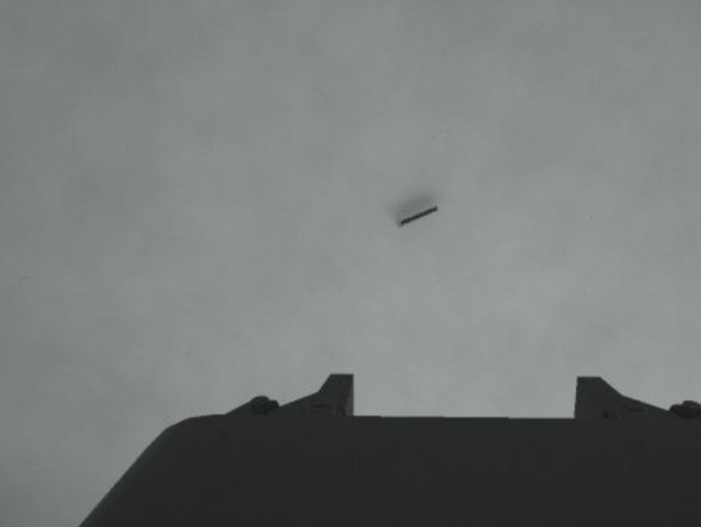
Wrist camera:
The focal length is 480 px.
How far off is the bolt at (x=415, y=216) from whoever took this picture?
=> approximately 217 mm
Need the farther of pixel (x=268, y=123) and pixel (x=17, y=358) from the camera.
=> pixel (x=17, y=358)
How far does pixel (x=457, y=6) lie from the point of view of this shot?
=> approximately 195 mm
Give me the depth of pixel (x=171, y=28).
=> approximately 209 mm
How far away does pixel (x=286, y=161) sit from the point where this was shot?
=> approximately 219 mm
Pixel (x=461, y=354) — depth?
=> approximately 236 mm
